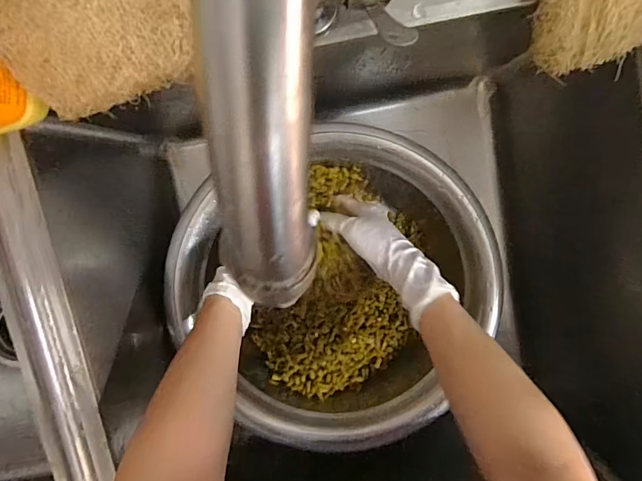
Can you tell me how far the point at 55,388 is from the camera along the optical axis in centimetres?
33.4

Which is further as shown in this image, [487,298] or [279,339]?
[279,339]

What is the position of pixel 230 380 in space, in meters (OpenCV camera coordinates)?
(-0.081, 0.125, 0.385)

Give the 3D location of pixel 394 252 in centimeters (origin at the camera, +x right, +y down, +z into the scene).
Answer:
(7.5, 1.2, 44.0)

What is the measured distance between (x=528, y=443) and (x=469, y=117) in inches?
15.71

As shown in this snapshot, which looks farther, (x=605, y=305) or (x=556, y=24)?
(x=605, y=305)

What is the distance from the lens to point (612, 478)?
42.5cm

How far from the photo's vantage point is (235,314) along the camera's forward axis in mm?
412

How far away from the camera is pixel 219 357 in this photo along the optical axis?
385 millimetres

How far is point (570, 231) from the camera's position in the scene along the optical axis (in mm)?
517

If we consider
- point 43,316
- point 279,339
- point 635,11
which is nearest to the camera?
point 635,11

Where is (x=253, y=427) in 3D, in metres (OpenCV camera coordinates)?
(-0.079, 0.218, 0.502)

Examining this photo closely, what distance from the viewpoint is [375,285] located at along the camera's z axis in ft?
1.878

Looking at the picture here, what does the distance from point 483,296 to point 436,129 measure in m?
0.232

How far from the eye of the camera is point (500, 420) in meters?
0.329

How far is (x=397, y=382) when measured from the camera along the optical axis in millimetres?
595

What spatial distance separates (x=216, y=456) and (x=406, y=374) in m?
0.325

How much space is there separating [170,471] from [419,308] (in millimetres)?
251

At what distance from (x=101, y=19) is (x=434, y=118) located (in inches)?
17.19

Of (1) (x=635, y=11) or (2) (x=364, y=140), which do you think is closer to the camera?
(1) (x=635, y=11)

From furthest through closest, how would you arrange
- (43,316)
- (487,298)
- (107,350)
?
(487,298), (107,350), (43,316)

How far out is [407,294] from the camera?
0.428 metres

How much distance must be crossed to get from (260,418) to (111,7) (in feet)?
1.415
